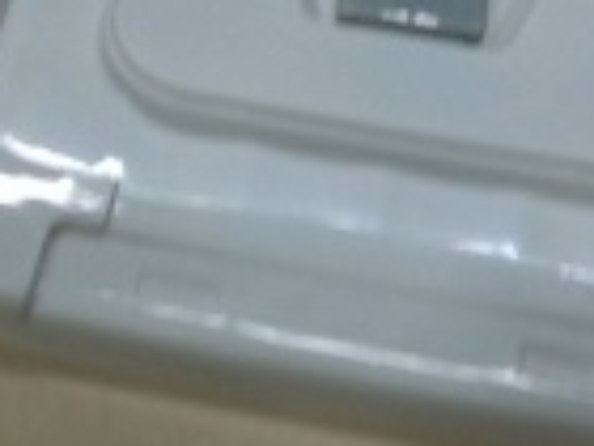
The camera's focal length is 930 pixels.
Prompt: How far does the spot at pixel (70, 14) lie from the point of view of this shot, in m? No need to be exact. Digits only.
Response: 0.15

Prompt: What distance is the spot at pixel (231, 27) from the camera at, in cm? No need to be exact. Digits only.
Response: 15

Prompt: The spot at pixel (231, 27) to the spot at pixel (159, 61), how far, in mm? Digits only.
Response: 14

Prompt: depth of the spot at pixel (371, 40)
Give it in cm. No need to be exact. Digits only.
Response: 15

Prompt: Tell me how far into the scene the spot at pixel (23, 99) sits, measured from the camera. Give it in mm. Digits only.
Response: 146

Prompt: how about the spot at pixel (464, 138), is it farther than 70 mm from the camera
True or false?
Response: True

